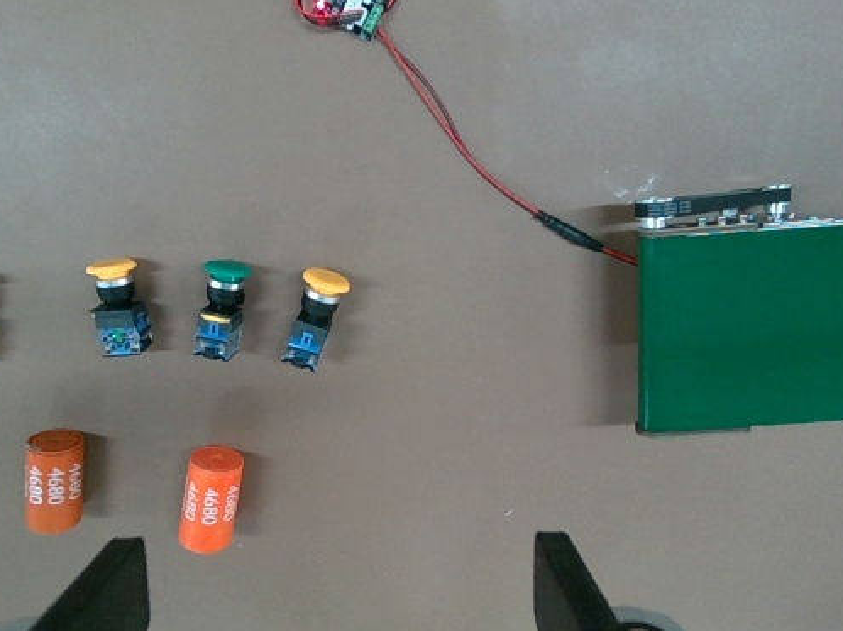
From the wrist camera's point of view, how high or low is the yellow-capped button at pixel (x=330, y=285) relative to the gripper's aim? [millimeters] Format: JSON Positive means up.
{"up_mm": 44}
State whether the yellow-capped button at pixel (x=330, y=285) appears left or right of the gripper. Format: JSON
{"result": "left"}
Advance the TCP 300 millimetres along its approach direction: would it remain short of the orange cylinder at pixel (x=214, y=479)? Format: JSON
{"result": true}
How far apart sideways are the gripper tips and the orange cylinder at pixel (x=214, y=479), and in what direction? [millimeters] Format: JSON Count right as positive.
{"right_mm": -134}
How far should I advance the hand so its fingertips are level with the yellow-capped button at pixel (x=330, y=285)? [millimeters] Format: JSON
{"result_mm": 356}
